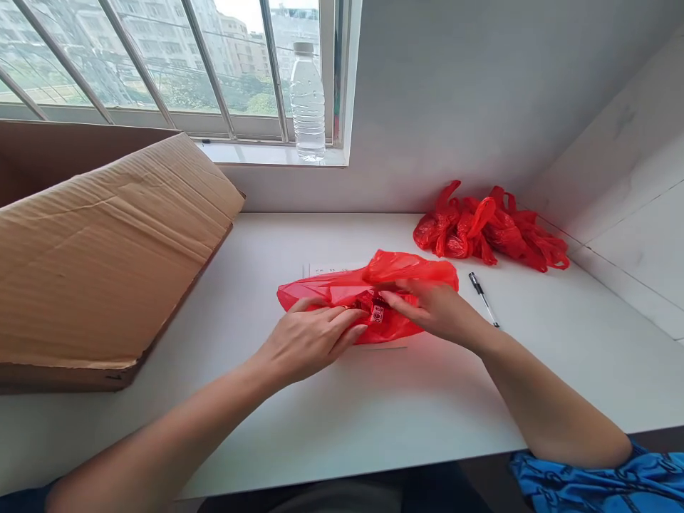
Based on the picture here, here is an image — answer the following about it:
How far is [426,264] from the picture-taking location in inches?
9.37

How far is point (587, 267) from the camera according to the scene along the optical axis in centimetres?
48.5

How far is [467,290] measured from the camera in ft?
1.39

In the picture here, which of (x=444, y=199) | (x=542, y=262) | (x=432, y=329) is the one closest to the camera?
(x=432, y=329)

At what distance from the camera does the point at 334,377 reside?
303mm

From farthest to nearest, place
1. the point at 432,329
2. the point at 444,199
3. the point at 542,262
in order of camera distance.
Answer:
the point at 444,199 → the point at 542,262 → the point at 432,329

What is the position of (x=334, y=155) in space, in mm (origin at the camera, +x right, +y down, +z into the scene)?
(-19, -323, 546)

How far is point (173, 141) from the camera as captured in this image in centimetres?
33.1

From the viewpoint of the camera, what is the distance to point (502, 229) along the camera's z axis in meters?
0.49

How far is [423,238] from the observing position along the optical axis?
51.4 centimetres

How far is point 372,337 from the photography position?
0.27 metres

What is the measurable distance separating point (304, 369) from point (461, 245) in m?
0.44

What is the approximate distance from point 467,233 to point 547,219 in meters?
0.28

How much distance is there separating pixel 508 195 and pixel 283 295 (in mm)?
622

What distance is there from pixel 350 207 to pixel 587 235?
564mm

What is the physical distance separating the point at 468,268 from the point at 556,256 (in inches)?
7.21

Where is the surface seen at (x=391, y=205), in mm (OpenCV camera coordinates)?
(136, -183, 606)

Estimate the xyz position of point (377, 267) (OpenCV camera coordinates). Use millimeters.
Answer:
(35, 14, 222)

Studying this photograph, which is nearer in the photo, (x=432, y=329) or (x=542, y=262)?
(x=432, y=329)

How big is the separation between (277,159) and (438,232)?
0.50m

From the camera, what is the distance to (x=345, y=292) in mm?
390
